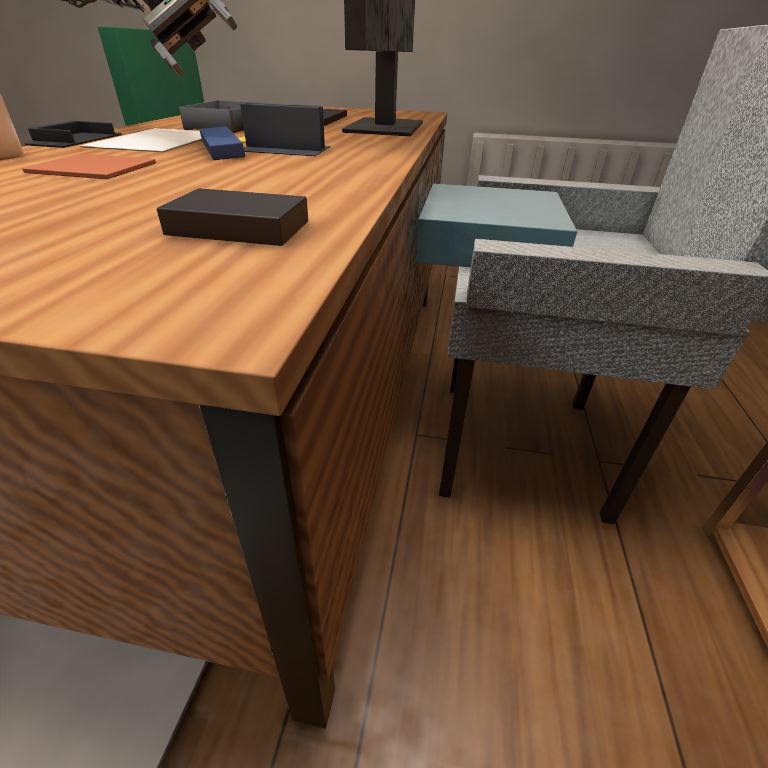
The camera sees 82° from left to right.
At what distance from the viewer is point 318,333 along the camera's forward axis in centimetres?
37.0

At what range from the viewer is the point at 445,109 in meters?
2.006

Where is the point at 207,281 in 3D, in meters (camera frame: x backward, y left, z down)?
(-0.399, 0.160, -0.093)

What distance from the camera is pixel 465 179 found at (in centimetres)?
216.2

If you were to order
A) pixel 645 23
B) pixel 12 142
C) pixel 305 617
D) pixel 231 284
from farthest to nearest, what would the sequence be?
1. pixel 645 23
2. pixel 12 142
3. pixel 305 617
4. pixel 231 284

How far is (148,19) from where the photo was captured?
778mm

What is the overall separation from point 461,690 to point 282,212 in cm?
83.6

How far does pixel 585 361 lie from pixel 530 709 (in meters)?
0.620

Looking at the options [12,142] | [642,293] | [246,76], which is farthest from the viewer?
[246,76]

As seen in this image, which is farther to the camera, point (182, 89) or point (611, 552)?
point (182, 89)

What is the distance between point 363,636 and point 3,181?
3.204ft

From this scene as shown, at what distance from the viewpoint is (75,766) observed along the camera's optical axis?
681mm

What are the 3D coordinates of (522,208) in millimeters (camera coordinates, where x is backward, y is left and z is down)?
(-940, -295, -374)

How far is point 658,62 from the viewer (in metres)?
1.780

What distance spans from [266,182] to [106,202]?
0.227 m

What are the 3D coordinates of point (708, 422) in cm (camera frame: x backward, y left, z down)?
(-139.3, -102.4, 12.1)

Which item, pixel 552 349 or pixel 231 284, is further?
pixel 552 349

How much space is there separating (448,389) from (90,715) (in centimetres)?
116.8

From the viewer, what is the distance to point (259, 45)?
6.533ft

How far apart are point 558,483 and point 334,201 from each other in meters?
0.934

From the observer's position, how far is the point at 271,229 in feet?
1.524

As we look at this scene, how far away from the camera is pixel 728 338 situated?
0.732m

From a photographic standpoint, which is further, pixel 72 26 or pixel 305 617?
pixel 72 26
